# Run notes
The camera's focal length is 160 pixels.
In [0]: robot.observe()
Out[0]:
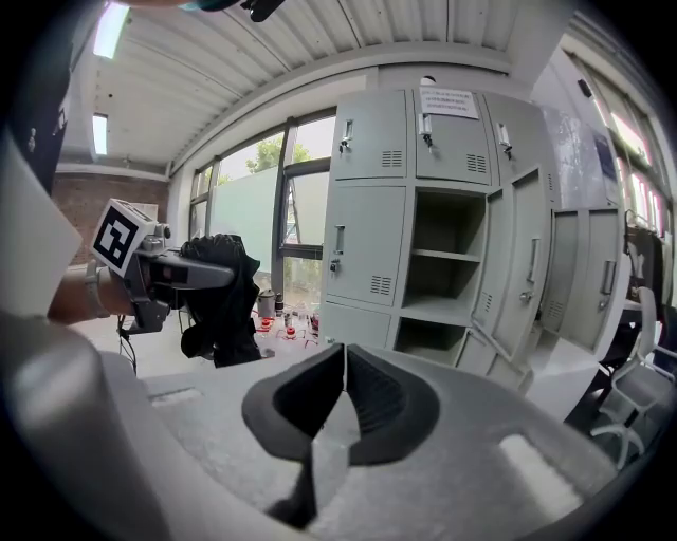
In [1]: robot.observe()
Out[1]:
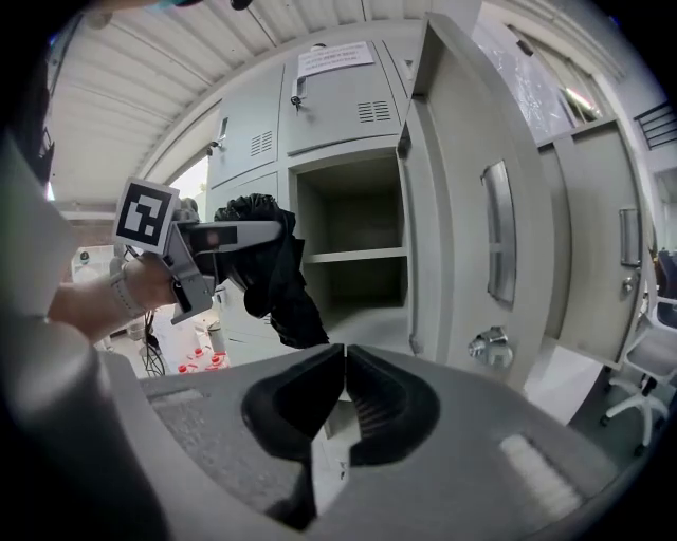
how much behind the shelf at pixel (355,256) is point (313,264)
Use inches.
4.3
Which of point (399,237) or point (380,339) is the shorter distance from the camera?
point (380,339)
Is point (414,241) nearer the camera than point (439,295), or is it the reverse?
point (439,295)
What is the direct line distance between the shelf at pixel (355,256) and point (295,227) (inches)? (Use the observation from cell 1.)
6.2
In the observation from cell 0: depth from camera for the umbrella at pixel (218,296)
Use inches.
6.7
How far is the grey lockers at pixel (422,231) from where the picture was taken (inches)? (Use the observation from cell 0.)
33.0
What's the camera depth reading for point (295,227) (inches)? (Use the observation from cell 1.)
14.0
